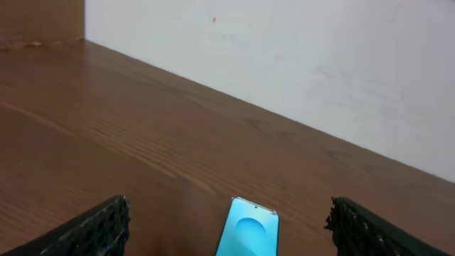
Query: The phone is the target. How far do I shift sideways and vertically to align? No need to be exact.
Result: right 29 millimeters / down 164 millimeters
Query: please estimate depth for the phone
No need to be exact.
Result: 287 millimeters
